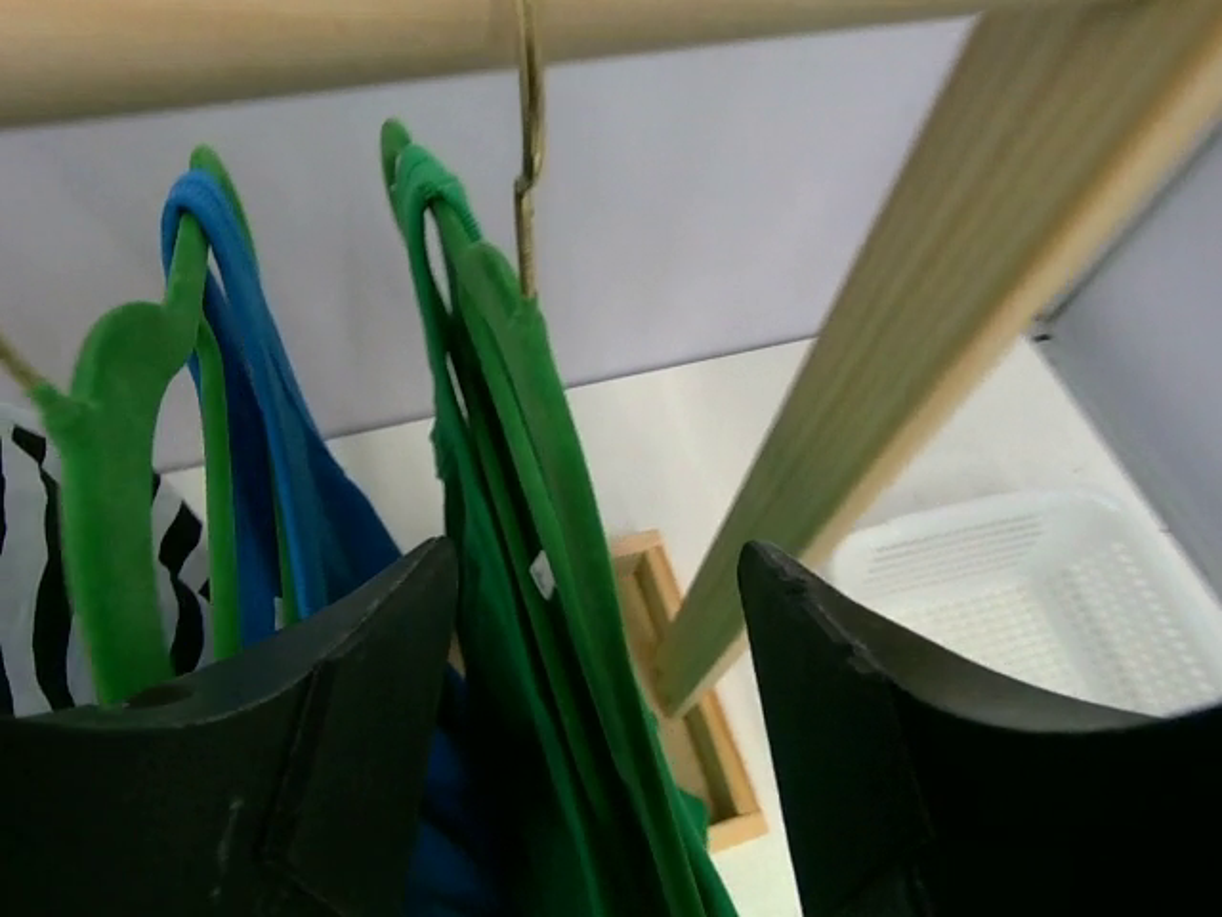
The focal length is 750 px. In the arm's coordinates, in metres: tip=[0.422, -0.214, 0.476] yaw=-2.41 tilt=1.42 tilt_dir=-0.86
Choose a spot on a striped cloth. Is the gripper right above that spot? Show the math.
Striped cloth: at (44, 660)
Where the gripper would land: (550, 823)
Gap right in the image ≈ -0.183 m
Gap up in the image ≈ 0.014 m
Image right, in the arm's axes = (cos(yaw), sin(yaw)) = (cos(-2.41), sin(-2.41)) = (-0.744, -0.668)
Image up, in the arm's axes = (-sin(yaw), cos(yaw)) = (0.668, -0.744)
Move = gap right × image right + gap up × image up = -0.183 × (-0.744, -0.668) + 0.014 × (0.668, -0.744) = (0.146, 0.112) m
New position = tip + move = (0.422, -0.214) + (0.146, 0.112) = (0.568, -0.102) m
Distance to move = √(0.146² + 0.112²) = 0.184 m
Lined up (within 0.02 m)? 0.184 ≥ 0.02, so no
